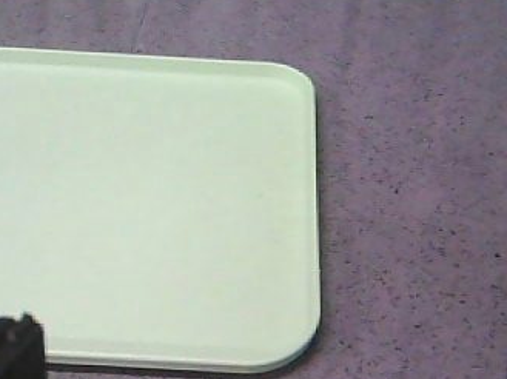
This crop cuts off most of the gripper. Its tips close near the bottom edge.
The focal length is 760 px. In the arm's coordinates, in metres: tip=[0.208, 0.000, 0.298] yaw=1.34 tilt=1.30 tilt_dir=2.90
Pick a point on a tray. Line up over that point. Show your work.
Tray: pixel (119, 197)
Spot straight below the gripper: below the picture
Gap right in the picture ≈ -0.083 m
Gap up in the picture ≈ 0.263 m
Picture right, in the arm's axes = (cos(yaw), sin(yaw)) = (cos(1.34), sin(1.34)) = (0.229, 0.973)
Picture up, in the arm's axes = (-sin(yaw), cos(yaw)) = (-0.973, 0.229)
Move = gap right × picture right + gap up × picture up = -0.083 × (0.229, 0.973) + 0.263 × (-0.973, 0.229) = (-0.275, -0.021) m
Goal = tip + move = (0.208, 0.000) + (-0.275, -0.021) = (-0.067, -0.021) m
Length of the move = √((-0.275)² + (-0.021)²) = 0.276 m
Lined up to begin with (within 0.02 m)? 0.276 ≥ 0.02, so no
